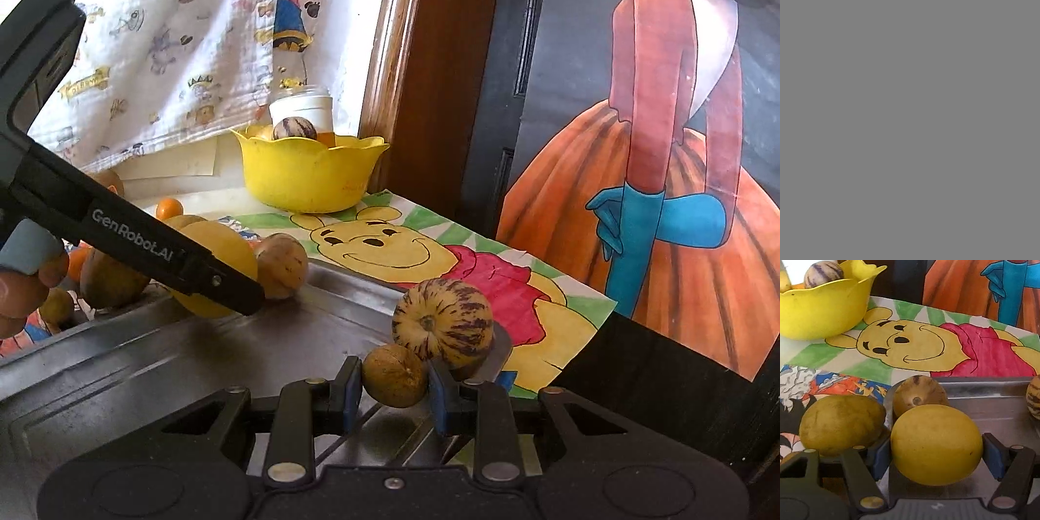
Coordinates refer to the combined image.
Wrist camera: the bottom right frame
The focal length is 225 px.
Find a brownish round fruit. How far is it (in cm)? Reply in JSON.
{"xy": [919, 395], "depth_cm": 18.8}
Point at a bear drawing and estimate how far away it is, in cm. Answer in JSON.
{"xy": [936, 345], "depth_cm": 34.5}
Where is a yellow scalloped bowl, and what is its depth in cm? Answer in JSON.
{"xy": [818, 309], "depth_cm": 25.0}
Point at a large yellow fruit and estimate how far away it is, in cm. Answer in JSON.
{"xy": [936, 445], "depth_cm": 11.7}
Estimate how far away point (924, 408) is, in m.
0.135
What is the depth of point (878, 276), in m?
0.519
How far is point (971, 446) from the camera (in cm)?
12.1
